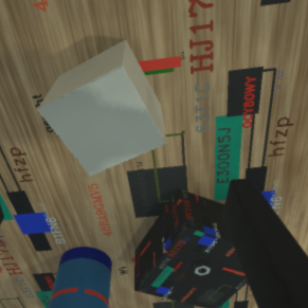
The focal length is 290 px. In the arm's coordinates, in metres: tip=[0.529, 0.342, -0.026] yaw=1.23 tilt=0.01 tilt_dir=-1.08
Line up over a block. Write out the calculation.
Block: pixel (105, 110)
Going straight down, the gripper lands at: (119, 129)
Gap right in the image ≈ -0.008 m
Gap up in the image ≈ 0.012 m
Image right, in the arm's axes = (cos(yaw), sin(yaw)) = (cos(1.23), sin(1.23)) = (0.334, 0.942)
Image up, in the arm's axes = (-sin(yaw), cos(yaw)) = (-0.942, 0.334)
Move = gap right × image right + gap up × image up = -0.008 × (0.334, 0.942) + 0.012 × (-0.942, 0.334) = (-0.014, -0.004) m
Target = tip + move = (0.529, 0.342) + (-0.014, -0.004) = (0.515, 0.338) m
Distance to move = √((-0.014)² + (-0.004)²) = 0.015 m
Already lined up (within 0.02 m)? 0.015 < 0.02, so yes
